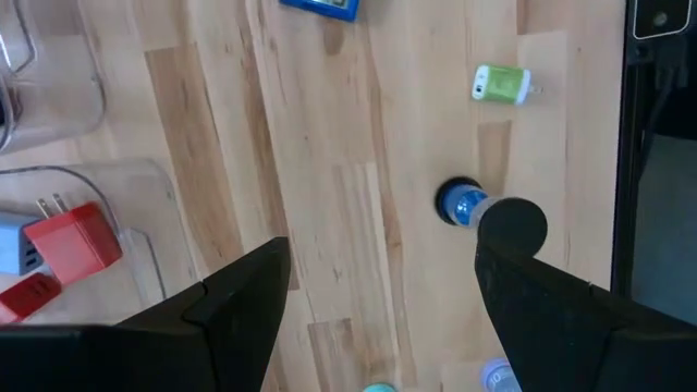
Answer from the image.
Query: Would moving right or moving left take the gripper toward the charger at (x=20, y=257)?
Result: Left.
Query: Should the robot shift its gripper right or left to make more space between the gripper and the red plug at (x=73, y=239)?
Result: Right.
